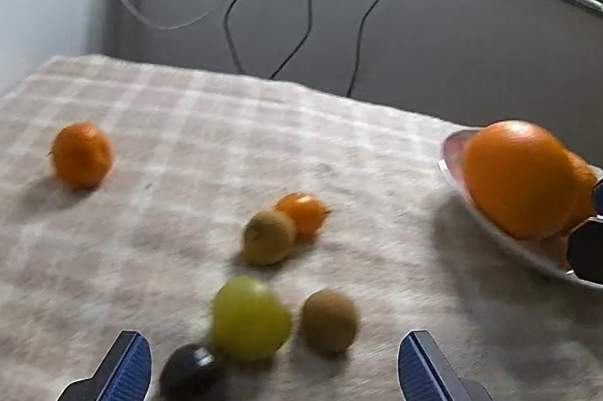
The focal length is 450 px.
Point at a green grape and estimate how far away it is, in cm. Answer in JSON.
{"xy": [249, 317], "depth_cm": 16.8}
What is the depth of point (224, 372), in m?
0.16
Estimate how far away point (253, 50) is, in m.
0.63
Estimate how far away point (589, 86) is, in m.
0.65
